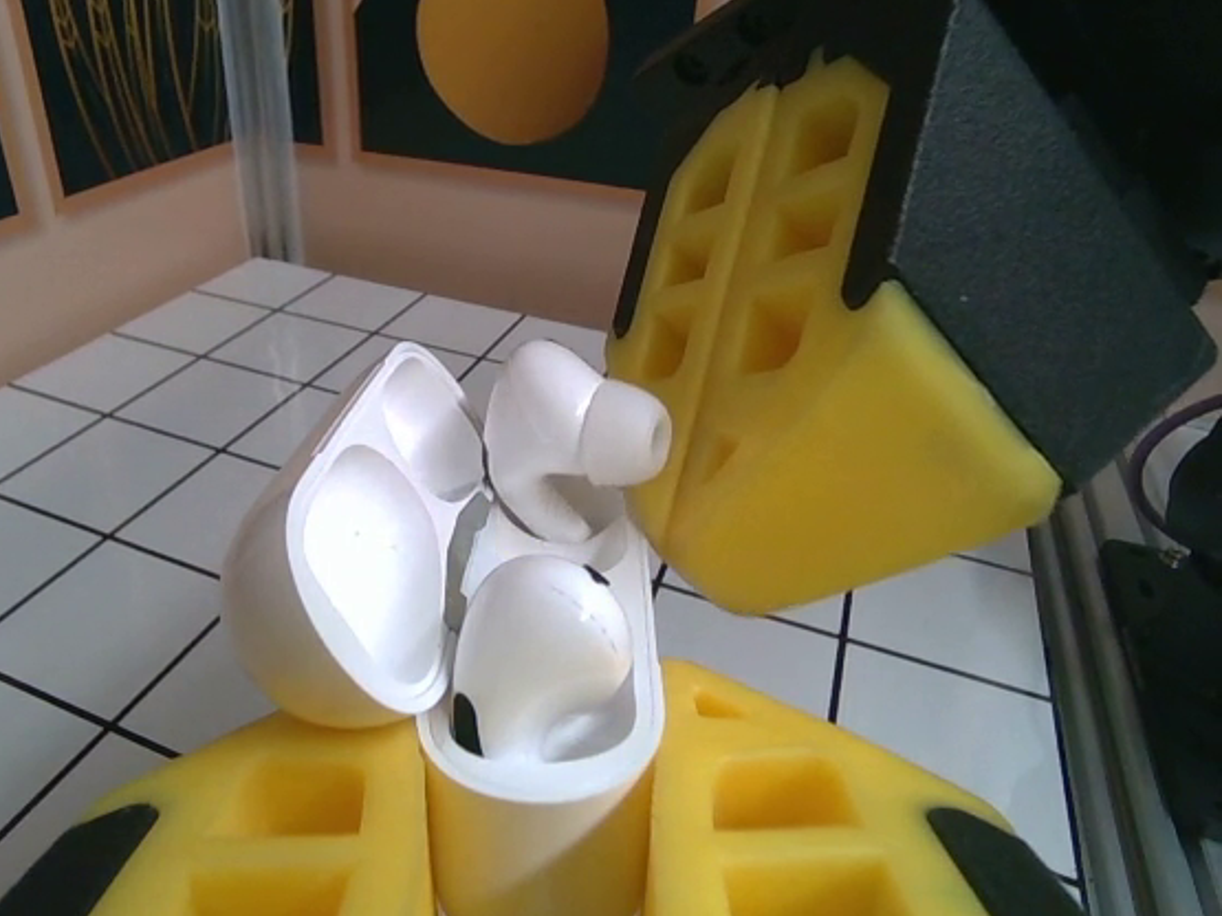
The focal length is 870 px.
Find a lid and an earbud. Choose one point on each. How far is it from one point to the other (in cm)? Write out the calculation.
Lid: at (337, 558), depth: about 7.7 cm
Earbud: at (544, 655), depth: about 7.7 cm
Offset across the image: about 2.0 cm
Depth offset = 7.7 - 7.7 = 0.0 cm
Total distance = sqrt(offset across the image^2 + depth offset^2) = sqrt(2.0^2 + 0.0^2) = 2.0 cm
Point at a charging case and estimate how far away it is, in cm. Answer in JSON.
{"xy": [377, 529], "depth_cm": 8.3}
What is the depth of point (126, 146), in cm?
72.5
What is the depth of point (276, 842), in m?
0.064
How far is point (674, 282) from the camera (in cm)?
12.1
